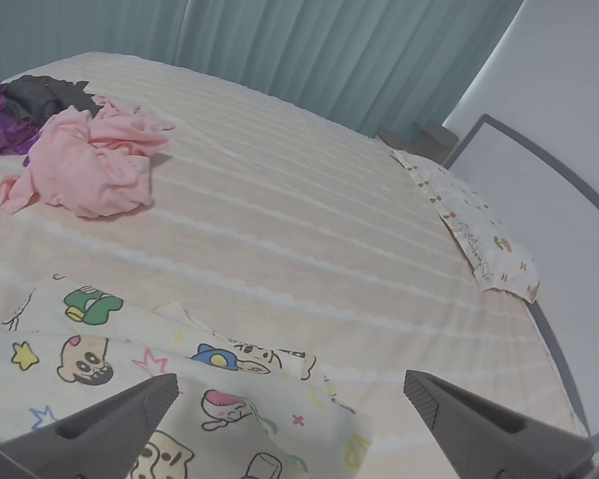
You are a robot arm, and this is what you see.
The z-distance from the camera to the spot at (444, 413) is 0.06 metres.
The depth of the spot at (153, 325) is 0.16 metres.
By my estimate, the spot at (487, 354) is 0.36 metres from the camera.
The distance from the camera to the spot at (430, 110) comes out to 1.40 metres.
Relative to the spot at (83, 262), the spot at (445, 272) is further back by 0.30 metres.
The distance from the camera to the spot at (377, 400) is 0.23 metres.
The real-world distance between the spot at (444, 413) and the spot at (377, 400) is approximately 0.21 metres.
